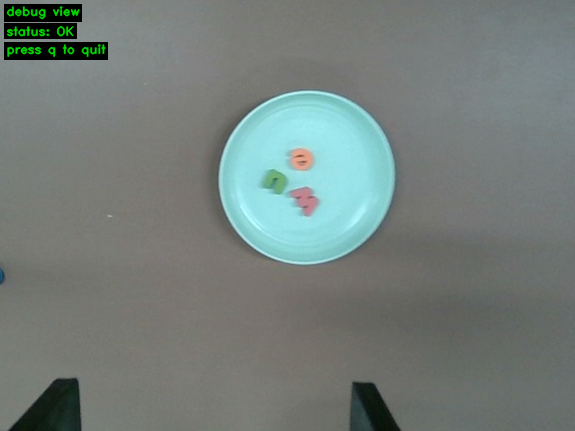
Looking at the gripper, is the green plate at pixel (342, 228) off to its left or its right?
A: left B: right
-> B
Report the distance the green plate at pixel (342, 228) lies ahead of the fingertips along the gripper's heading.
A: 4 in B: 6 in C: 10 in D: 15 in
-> D
